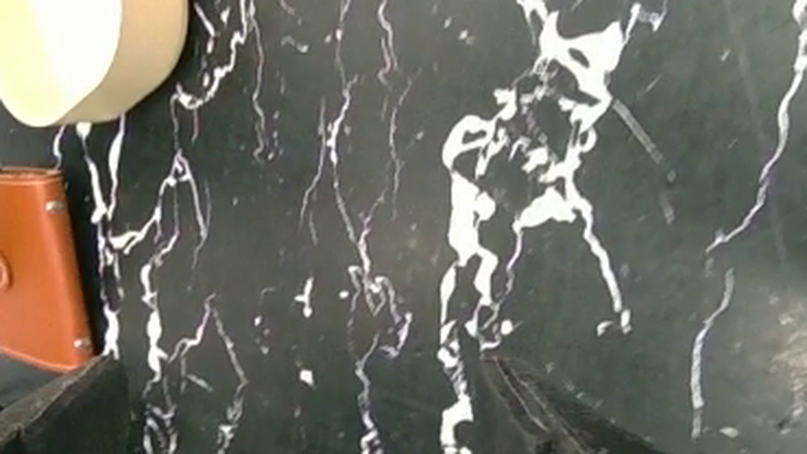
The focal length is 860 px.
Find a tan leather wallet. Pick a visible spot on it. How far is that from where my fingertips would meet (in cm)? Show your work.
Where the fingertips would meet: at (299, 371), depth ≈ 14.9 cm
Tan leather wallet: at (22, 260), depth ≈ 44.4 cm
Ahead = object depth - fingertip depth = 44.4 - 14.9 = 29.5 cm
Right of the fingertips ≈ -15.9 cm
Down from the fingertips ≈ -2.4 cm
Straight-line distance = sqrt(ahead^2 + right^2 + down^2) = sqrt(29.5^2 + (-15.9)^2 + (-2.4)^2) = 33.6 cm
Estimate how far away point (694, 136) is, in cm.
25.5
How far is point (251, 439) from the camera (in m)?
0.392
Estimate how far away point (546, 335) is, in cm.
29.5
